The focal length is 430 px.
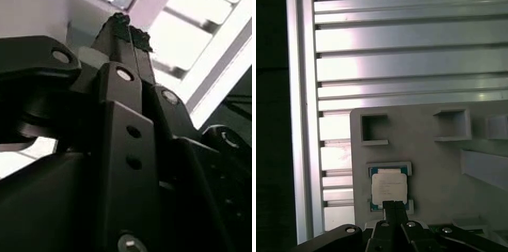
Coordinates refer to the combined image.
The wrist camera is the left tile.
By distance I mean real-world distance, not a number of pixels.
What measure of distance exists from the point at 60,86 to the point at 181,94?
213 mm

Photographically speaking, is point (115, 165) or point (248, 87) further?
point (248, 87)

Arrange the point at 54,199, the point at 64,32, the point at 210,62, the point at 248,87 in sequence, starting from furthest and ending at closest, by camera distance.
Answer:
the point at 248,87
the point at 210,62
the point at 64,32
the point at 54,199

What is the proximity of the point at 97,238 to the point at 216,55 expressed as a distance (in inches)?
9.73

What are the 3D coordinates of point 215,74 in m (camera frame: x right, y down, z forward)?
(0.063, -0.037, 0.305)

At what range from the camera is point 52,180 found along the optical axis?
3.16 inches

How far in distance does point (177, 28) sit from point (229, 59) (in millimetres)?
45

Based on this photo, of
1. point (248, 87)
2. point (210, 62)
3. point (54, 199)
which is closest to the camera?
point (54, 199)

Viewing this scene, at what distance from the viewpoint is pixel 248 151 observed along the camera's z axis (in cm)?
12.3

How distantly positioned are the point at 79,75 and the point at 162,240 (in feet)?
0.194

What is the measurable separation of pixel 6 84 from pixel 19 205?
34 millimetres

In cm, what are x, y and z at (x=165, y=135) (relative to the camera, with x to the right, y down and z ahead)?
(1.0, 0.2, 11.0)

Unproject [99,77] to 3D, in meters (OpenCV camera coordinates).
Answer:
(-0.007, -0.014, 0.117)

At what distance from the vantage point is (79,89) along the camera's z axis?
112 millimetres

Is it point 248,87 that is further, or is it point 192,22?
point 248,87

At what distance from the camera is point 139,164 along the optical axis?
88mm

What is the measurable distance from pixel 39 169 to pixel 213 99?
0.250 meters

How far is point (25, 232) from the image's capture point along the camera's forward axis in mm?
68

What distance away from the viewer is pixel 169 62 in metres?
0.297

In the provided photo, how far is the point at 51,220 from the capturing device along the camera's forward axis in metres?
0.073

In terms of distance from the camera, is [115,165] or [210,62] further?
[210,62]

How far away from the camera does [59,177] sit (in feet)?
0.269

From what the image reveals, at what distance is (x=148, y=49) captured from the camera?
0.524ft
